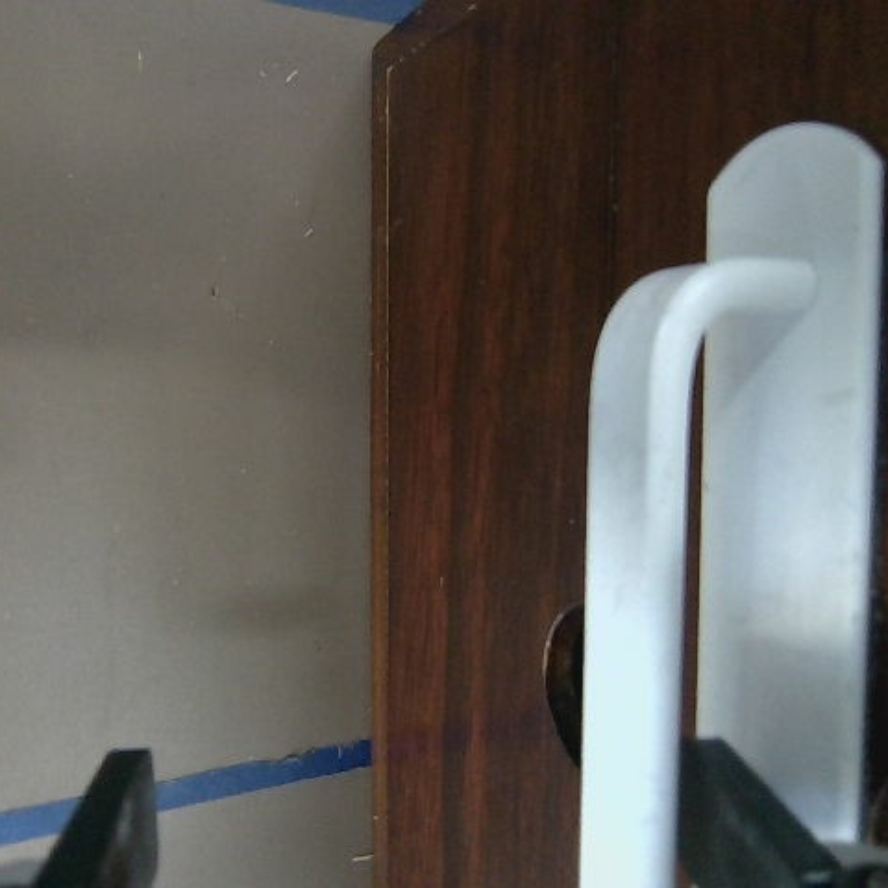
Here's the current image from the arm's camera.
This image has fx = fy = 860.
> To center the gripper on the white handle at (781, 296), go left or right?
right
